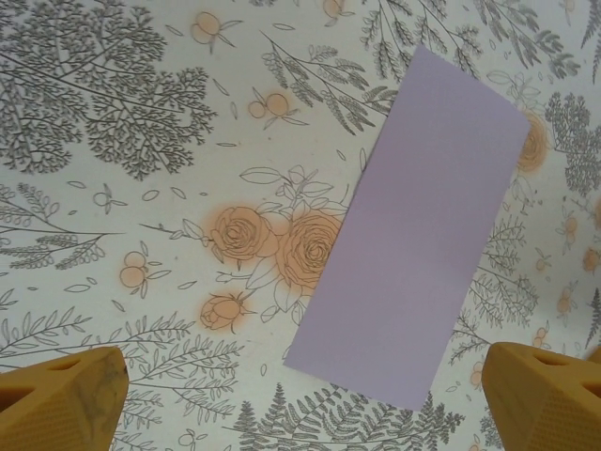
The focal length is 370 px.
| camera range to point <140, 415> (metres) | 0.172 |
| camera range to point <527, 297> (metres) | 0.264 |
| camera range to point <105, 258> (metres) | 0.162 |
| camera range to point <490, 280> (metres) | 0.249 |
